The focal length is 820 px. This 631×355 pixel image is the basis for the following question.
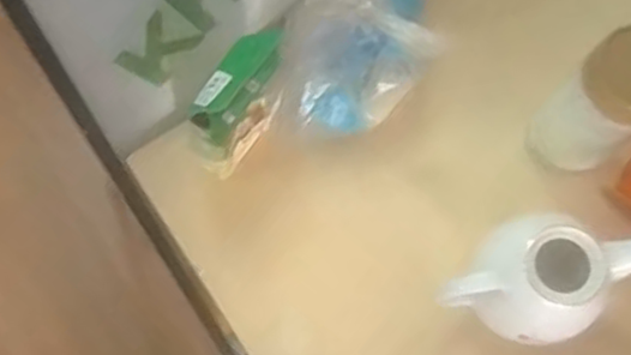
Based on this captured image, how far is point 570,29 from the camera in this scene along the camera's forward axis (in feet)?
2.482

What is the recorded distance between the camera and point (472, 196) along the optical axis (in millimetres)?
699

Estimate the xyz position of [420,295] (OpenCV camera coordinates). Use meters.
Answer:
(0.082, 0.094, 0.657)

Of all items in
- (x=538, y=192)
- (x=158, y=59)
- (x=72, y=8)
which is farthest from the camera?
(x=538, y=192)

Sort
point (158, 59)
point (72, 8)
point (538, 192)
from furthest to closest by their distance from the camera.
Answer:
point (538, 192) > point (158, 59) > point (72, 8)

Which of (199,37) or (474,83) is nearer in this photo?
(199,37)

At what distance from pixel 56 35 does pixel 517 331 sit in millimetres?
392

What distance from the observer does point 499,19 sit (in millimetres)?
763

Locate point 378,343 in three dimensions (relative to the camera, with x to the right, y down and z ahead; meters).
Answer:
(0.049, 0.132, 0.650)

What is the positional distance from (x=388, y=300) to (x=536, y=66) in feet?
0.836

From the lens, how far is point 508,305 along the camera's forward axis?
1.935ft

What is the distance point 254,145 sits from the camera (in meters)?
0.687

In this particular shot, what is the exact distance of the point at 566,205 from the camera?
2.316 feet

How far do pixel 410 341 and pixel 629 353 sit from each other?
185 mm

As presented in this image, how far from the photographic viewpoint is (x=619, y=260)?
59.8cm

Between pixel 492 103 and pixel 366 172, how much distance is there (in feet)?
0.447

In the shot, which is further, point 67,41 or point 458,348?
point 458,348

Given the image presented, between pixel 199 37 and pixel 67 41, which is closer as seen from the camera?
pixel 67 41

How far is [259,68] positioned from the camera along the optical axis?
1.918 feet

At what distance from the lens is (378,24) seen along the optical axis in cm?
62.0

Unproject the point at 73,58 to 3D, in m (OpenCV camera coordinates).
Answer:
(-0.179, -0.088, 0.596)

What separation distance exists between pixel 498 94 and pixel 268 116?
0.209 metres

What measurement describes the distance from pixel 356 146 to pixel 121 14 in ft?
0.728
